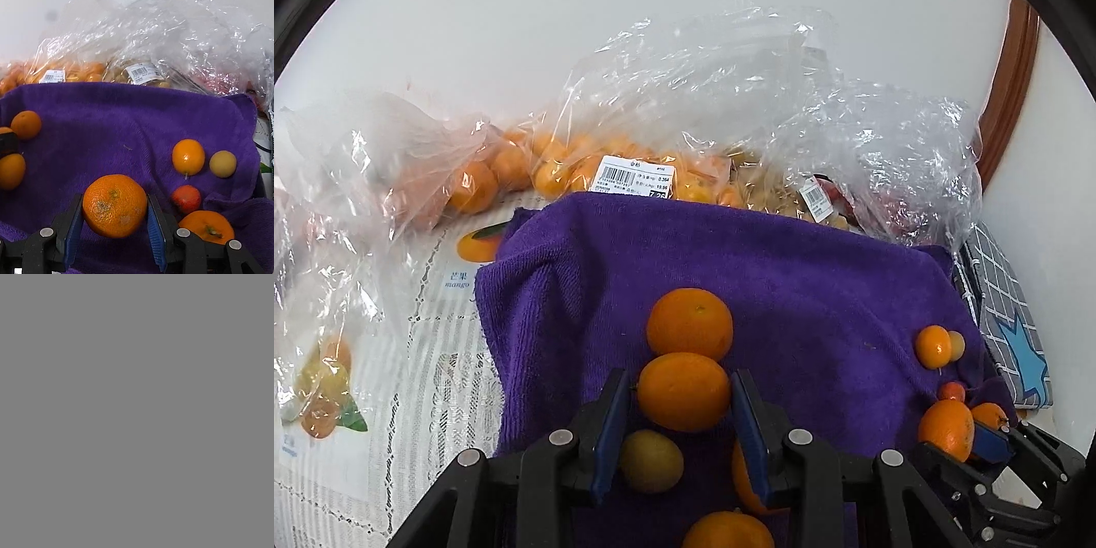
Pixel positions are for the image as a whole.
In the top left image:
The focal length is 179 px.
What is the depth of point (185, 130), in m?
0.199
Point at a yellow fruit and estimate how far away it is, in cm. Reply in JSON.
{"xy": [223, 164], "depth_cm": 14.2}
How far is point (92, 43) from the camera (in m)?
0.287
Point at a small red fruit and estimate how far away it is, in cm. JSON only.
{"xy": [186, 199], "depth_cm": 12.4}
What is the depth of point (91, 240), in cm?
12.5
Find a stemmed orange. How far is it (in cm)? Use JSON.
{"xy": [207, 227], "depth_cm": 8.6}
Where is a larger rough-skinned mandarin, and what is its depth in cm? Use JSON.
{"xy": [114, 206], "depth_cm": 9.7}
